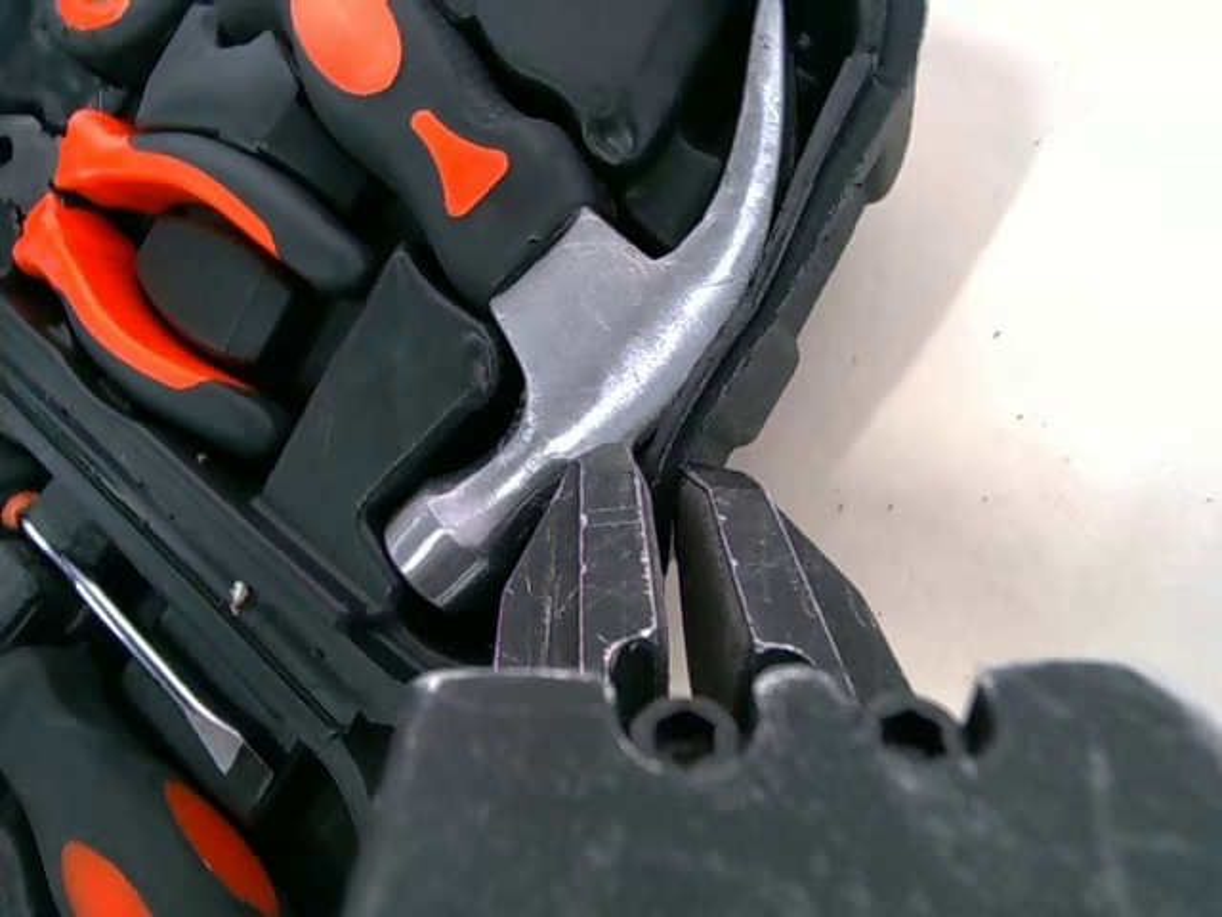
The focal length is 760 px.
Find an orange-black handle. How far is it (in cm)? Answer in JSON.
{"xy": [489, 180], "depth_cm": 12.1}
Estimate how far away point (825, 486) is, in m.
0.129
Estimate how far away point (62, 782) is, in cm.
13.9
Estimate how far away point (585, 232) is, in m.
0.116
